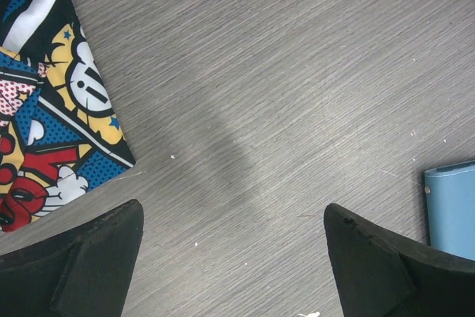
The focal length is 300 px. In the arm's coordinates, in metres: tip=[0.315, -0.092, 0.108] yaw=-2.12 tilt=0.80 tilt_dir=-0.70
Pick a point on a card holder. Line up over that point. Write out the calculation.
Card holder: at (467, 186)
Going straight down, the gripper lands at: (216, 183)
Offset right in the picture ≈ 0.212 m
Offset up in the picture ≈ -0.005 m
Picture right, in the arm's axes = (cos(yaw), sin(yaw)) = (cos(-2.12), sin(-2.12)) = (-0.522, -0.853)
Picture up, in the arm's axes = (-sin(yaw), cos(yaw)) = (0.853, -0.522)
Move = offset right * picture right + offset up * picture up = 0.212 * (-0.522, -0.853) + (-0.005) * (0.853, -0.522) = (-0.115, -0.178) m
Goal = tip + move = (0.315, -0.092) + (-0.115, -0.178) = (0.200, -0.270) m
Length of the move = sqrt((-0.115)^2 + (-0.178)^2) = 0.212 m
Lined up before moving (within 0.02 m)? 0.212 >= 0.02, so no
